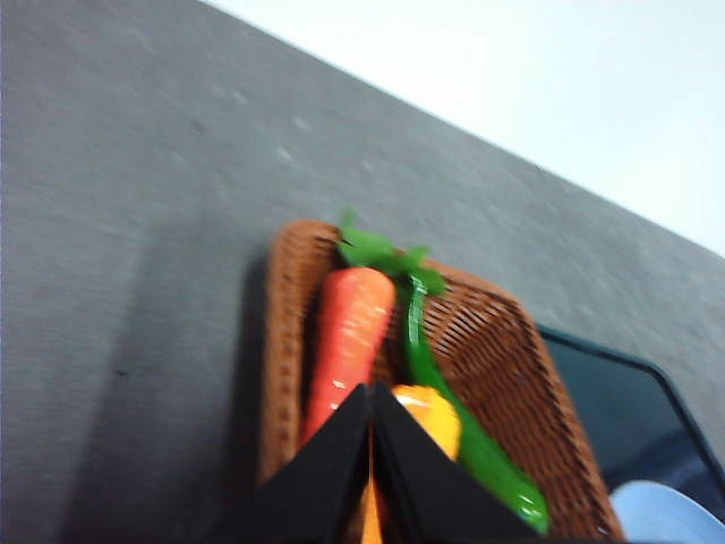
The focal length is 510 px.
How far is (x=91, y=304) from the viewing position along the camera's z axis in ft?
0.908

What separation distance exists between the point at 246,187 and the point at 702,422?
0.510 meters

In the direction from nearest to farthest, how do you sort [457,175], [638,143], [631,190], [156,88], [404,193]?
[156,88], [404,193], [457,175], [638,143], [631,190]

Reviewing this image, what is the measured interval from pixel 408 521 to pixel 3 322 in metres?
0.252

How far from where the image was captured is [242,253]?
36.2 centimetres

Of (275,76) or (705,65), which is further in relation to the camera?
(705,65)

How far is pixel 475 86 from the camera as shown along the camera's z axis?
0.748 meters

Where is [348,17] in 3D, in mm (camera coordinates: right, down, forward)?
(-37, -326, 664)

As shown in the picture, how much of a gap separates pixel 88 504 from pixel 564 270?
547mm

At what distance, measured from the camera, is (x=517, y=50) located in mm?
717

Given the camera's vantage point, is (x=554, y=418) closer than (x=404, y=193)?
Yes

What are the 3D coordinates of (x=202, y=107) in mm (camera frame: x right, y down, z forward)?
(-157, -147, 464)

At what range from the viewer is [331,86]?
65.0cm

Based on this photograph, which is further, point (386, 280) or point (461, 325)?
point (461, 325)

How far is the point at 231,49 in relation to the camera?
0.577 metres

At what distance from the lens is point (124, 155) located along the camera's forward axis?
1.208 ft

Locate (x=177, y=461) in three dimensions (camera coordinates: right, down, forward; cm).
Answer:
(-9.4, 9.0, 24.3)

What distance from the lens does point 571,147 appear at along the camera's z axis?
0.843m

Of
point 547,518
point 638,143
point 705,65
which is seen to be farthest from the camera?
point 638,143

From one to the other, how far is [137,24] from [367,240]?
36.9 centimetres

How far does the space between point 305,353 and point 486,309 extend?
14.3 cm

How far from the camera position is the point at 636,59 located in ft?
2.436

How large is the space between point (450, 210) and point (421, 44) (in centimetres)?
26.6
